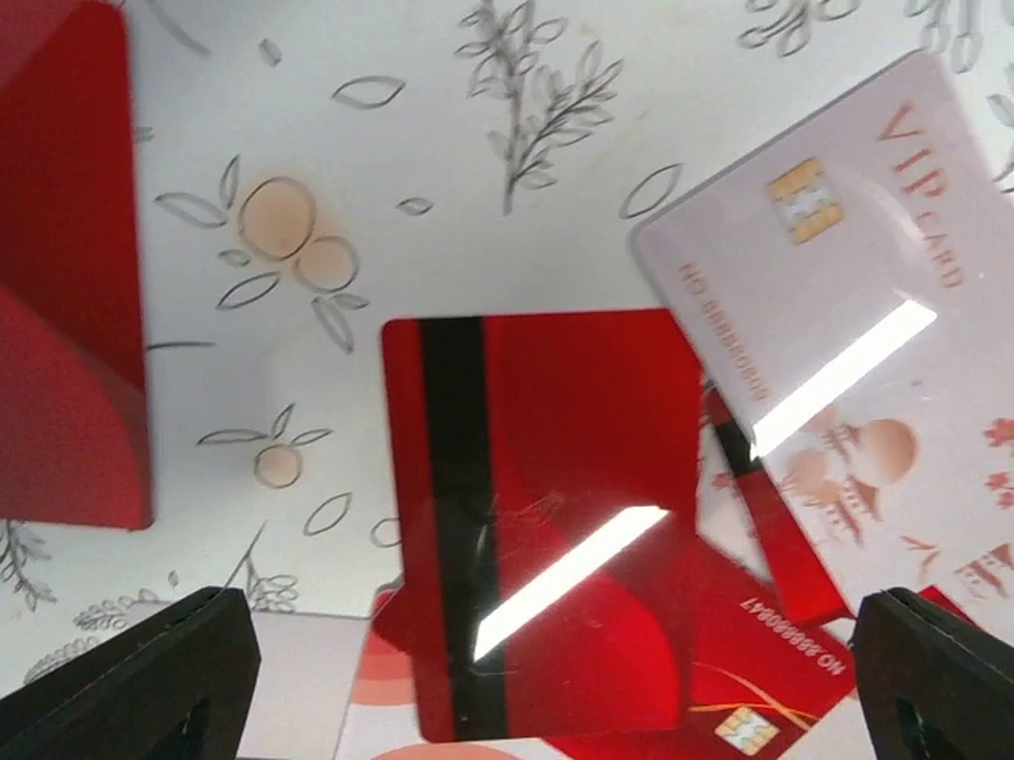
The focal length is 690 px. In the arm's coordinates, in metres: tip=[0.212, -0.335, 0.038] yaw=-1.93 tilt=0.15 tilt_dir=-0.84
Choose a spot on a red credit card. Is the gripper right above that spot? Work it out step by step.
Red credit card: at (544, 402)
Spot straight below the gripper: (546, 519)
Error right in the image: about 0.000 m
Error up in the image: about 0.022 m
Image right, in the arm's axes = (cos(yaw), sin(yaw)) = (cos(-1.93), sin(-1.93)) = (-0.352, -0.936)
Image up, in the arm's axes = (-sin(yaw), cos(yaw)) = (0.936, -0.352)
Move = error right * image right + error up * image up = 0.000 * (-0.352, -0.936) + 0.022 * (0.936, -0.352) = (0.021, -0.008) m
New position = tip + move = (0.212, -0.335) + (0.021, -0.008) = (0.233, -0.343) m
Distance to move = sqrt(0.021^2 + (-0.008)^2) = 0.022 m
Lined up (within 0.02 m)? 0.022 >= 0.02, so no
